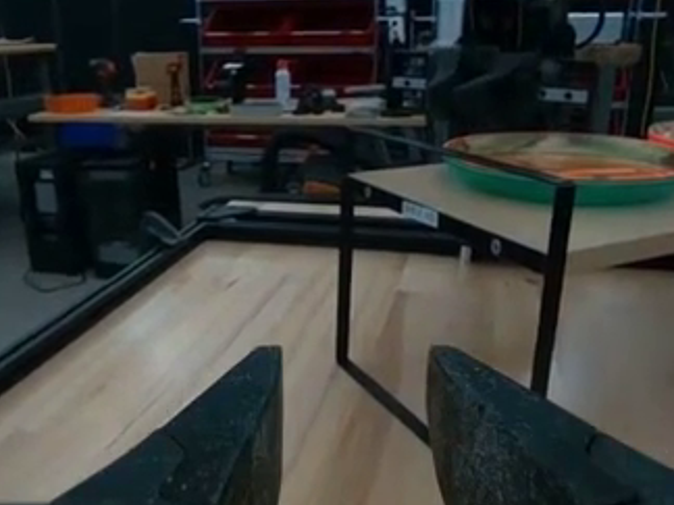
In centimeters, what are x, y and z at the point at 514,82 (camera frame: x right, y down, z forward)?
(14.0, -13.5, 54.4)

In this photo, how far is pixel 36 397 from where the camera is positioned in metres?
0.469

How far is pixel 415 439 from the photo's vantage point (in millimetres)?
428

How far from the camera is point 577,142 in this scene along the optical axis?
19.96 inches

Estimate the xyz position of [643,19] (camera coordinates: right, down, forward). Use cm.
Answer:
(171.1, -130.2, 386.0)

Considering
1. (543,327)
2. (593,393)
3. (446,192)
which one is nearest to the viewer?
(543,327)

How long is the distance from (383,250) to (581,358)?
0.974 ft

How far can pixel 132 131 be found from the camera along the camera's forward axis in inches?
128.87

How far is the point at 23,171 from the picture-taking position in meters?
3.201

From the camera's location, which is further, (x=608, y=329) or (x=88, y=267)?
(x=88, y=267)

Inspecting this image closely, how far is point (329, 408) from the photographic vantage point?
461mm

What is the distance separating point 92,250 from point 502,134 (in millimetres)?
3120

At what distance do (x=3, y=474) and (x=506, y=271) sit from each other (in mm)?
518

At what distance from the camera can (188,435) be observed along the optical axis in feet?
0.237

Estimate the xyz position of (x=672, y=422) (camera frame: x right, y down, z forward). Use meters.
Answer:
(0.220, 0.112, 0.449)

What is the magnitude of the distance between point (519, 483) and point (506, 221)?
0.985ft

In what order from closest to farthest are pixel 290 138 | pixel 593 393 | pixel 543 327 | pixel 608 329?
1. pixel 543 327
2. pixel 593 393
3. pixel 608 329
4. pixel 290 138

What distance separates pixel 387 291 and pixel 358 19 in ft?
12.977

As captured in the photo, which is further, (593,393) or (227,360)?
(227,360)

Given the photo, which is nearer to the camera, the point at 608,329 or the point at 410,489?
the point at 410,489

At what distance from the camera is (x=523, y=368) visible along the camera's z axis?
1.691 feet

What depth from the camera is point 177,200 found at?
3543 mm

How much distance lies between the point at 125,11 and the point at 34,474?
185.28 inches
